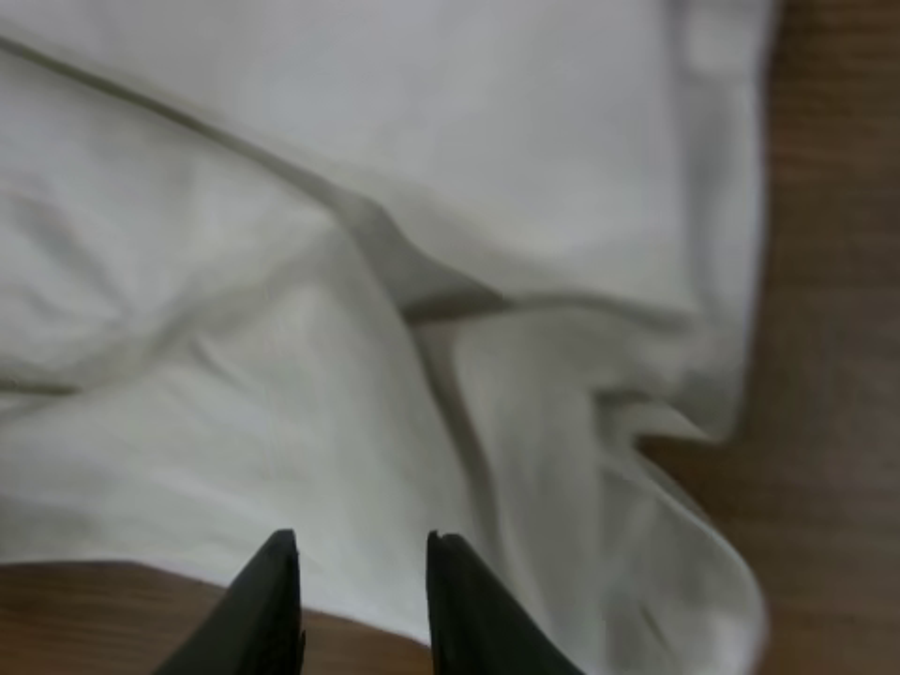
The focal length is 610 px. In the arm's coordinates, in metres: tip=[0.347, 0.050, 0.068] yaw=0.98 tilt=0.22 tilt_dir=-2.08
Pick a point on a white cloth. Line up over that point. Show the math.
White cloth: pixel (334, 317)
Spot straight below the gripper: (441, 344)
Gap right in the image ~ -0.030 m
Gap up in the image ~ 0.004 m
Image right, in the arm's axes = (cos(yaw), sin(yaw)) = (cos(0.98), sin(0.98)) = (0.557, 0.830)
Image up, in the arm's axes = (-sin(yaw), cos(yaw)) = (-0.830, 0.557)
Move = gap right * image right + gap up * image up = -0.030 * (0.557, 0.830) + 0.004 * (-0.830, 0.557) = (-0.020, -0.023) m
Target = tip + move = (0.347, 0.050) + (-0.020, -0.023) = (0.327, 0.027) m
Distance to move = sqrt((-0.020)**2 + (-0.023)**2) = 0.030 m
Lined up already (within 0.02 m)? 0.030 >= 0.02, so no
